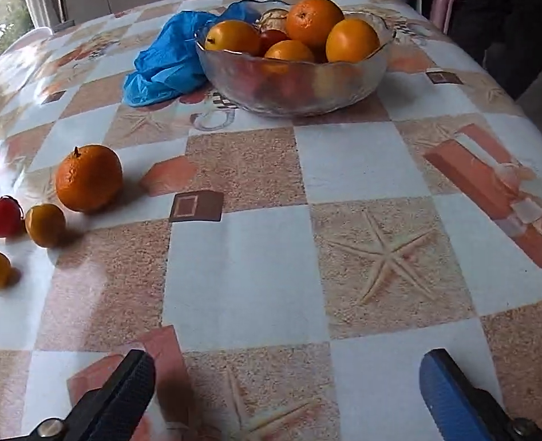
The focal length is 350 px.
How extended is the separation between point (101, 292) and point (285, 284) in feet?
0.27

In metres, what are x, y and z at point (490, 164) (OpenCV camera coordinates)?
(0.122, -0.034, 0.168)

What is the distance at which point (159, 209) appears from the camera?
168mm

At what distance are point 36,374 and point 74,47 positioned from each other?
45.6 centimetres

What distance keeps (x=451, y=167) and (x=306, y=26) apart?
0.12 metres

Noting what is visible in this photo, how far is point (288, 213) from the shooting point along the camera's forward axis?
160 mm

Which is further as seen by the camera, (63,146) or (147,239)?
(63,146)

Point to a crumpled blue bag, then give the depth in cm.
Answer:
(169, 60), 23.2 cm

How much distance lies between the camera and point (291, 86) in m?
0.18

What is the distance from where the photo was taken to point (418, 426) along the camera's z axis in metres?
0.10

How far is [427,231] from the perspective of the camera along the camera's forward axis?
14.7 centimetres

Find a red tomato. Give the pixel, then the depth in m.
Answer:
(4, 217), 0.159 m

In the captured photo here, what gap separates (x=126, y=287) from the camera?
0.14 m

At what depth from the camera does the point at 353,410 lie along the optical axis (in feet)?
0.34

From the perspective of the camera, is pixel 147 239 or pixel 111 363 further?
pixel 147 239

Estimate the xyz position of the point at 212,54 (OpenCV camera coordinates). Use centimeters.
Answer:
(-3.2, -9.1, 17.4)

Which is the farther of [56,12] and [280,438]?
[56,12]

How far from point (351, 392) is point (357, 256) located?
0.06 meters

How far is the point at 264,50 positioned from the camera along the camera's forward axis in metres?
0.21
